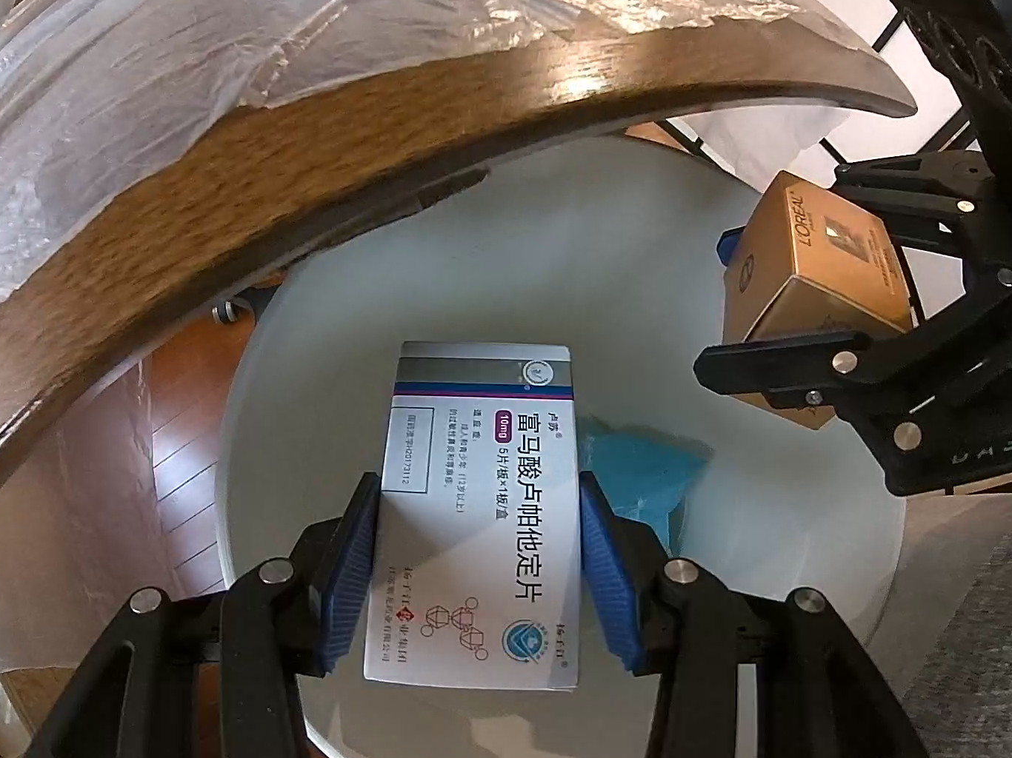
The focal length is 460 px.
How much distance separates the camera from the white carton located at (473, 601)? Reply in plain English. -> Roughly 9.4 cm.
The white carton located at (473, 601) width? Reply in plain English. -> About 4.7 cm.
